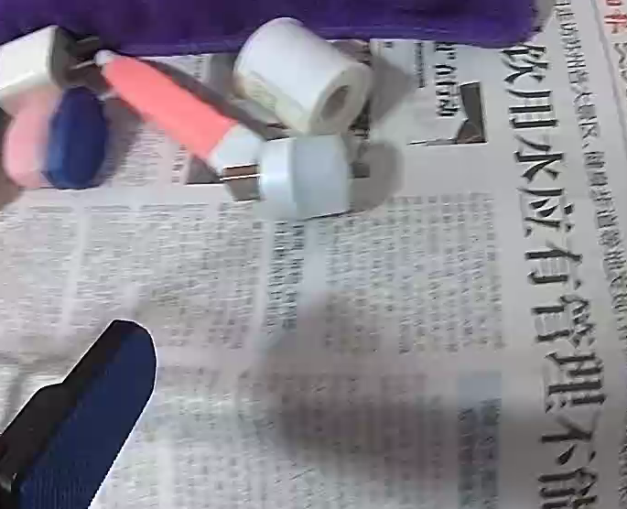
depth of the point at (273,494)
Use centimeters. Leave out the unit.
14.1
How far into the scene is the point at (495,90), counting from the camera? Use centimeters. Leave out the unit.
16.6
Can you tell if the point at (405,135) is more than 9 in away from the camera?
no
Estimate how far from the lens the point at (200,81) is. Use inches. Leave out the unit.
7.6
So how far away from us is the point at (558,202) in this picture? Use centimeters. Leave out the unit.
15.0
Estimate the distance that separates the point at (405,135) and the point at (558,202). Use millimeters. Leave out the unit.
51
